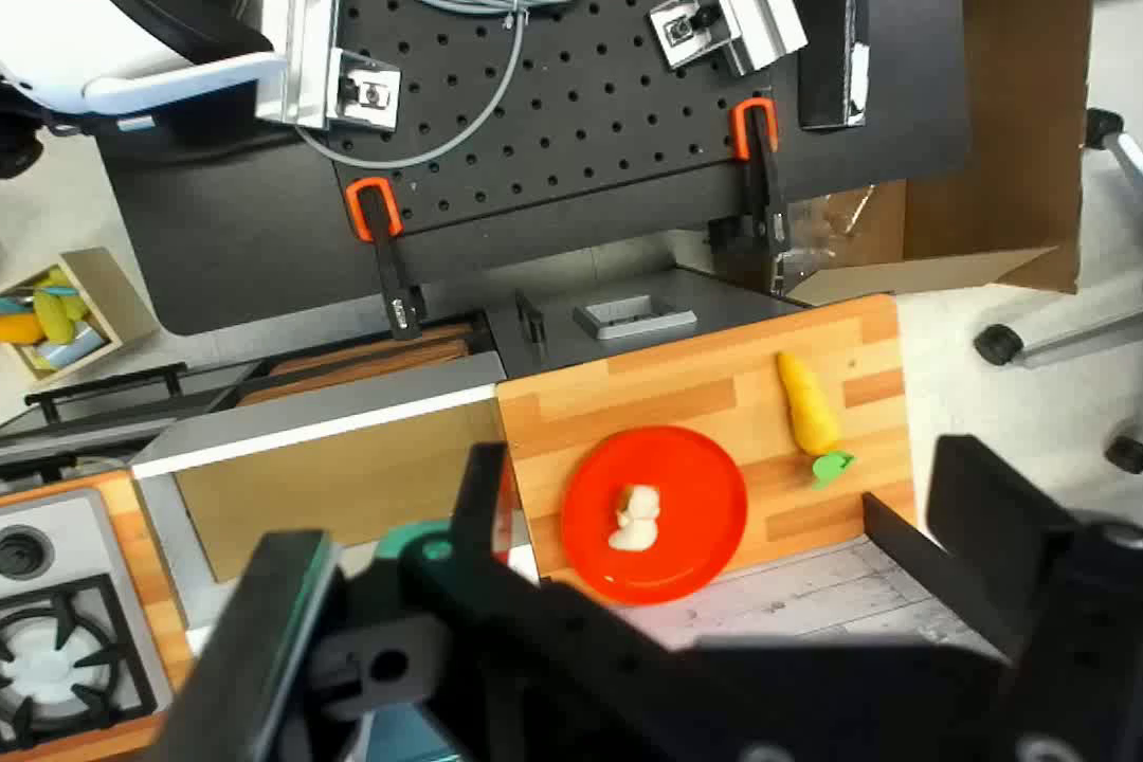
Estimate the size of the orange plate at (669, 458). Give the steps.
Real size ~ 17.6 cm
Edge pixels: (562, 515), (745, 515)
Size in pixels = 745 - 562 = 183 px
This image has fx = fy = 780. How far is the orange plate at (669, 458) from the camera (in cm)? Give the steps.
Depth = focal length * real size / size in pixels = 780 * 17.6 / 183 = 75.0 cm
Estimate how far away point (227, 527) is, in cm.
79.5
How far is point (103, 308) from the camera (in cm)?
106.8
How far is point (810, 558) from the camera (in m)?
0.770
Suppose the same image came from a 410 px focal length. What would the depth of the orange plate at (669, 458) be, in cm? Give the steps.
Depth = focal length * real size / size in pixels = 410 * 17.6 / 183 = 39.4 cm
